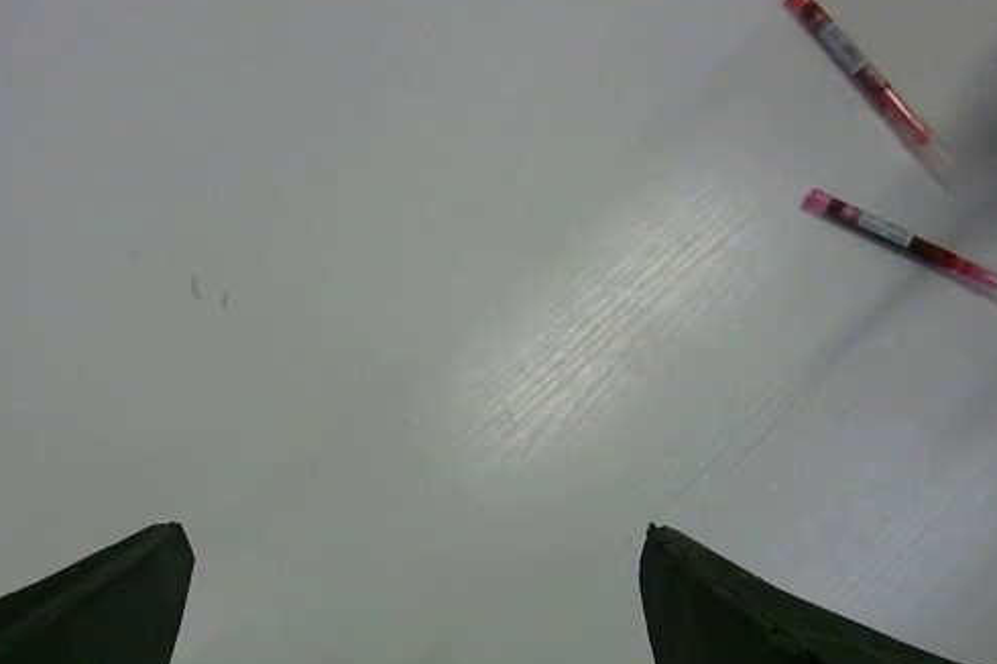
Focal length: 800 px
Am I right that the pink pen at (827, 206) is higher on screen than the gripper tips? Yes.
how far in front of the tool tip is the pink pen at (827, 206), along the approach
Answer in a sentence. Only counting the approach direction, the pink pen at (827, 206) is forward of the fingertip plane by 11.5 in.
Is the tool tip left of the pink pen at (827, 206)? Yes.
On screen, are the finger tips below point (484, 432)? Yes.
